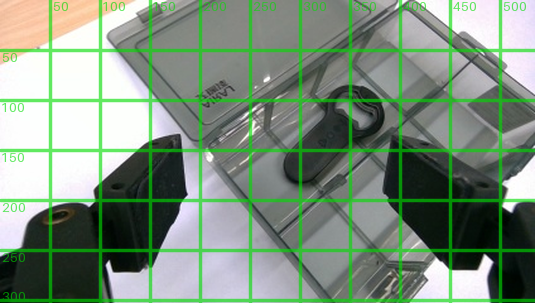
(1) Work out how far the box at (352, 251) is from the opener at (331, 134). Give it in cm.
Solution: 8.2 centimeters
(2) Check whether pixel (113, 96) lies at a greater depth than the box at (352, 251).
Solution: Yep
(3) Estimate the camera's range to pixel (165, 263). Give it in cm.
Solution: 17.4 centimeters
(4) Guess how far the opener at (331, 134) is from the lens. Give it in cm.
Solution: 19.8 centimeters
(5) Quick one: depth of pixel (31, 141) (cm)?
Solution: 19.4 centimeters
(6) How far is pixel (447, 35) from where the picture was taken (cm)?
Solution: 20.6 centimeters
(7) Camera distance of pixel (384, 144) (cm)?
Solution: 21.0 centimeters
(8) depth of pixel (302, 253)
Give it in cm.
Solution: 18.0 centimeters
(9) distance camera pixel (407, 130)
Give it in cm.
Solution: 21.6 centimeters
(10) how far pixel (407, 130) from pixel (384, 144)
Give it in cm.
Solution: 2.4 centimeters
